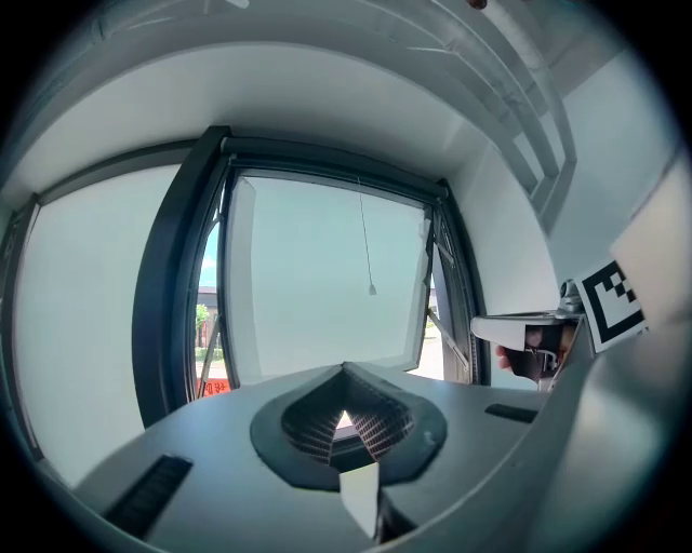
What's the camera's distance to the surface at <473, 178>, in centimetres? 50.8 cm, roughly.
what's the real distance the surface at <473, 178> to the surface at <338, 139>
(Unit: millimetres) Somewhere around 546 mm.
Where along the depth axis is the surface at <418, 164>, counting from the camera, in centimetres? It's 57.5 cm away.
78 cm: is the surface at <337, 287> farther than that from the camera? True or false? false
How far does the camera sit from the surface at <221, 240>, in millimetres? 423 mm.
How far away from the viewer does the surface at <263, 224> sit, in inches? Its depth is about 19.4 in.
